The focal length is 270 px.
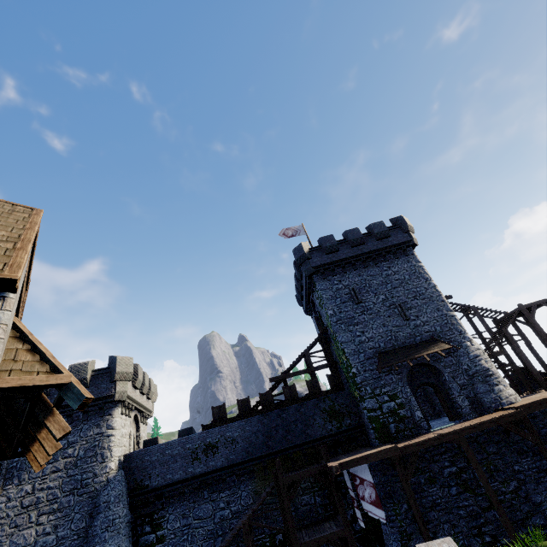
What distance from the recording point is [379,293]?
23.7m

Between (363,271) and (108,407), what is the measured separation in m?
23.3

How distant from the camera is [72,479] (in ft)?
58.0

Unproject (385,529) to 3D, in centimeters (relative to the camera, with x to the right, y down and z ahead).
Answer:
(641, 1460, 1560)

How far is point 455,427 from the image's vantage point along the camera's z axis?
652 inches

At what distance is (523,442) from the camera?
1716 cm

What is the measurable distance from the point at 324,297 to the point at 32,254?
20458 mm

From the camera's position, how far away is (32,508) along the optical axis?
656 inches

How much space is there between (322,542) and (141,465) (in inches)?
514

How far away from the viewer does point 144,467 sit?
64.3 feet

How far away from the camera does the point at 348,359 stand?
69.9ft

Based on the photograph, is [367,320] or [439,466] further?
[367,320]

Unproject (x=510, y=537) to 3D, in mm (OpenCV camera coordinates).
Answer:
(11775, 13090, 13578)

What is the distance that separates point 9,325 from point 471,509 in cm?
2282

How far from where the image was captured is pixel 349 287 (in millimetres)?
24297

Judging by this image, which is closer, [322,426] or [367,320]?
[322,426]

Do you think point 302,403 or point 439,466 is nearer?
point 439,466

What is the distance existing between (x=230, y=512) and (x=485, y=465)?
16.6m

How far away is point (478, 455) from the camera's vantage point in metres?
17.1

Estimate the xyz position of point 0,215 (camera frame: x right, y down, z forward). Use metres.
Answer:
(-5.10, -1.08, 5.11)

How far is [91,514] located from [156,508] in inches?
157
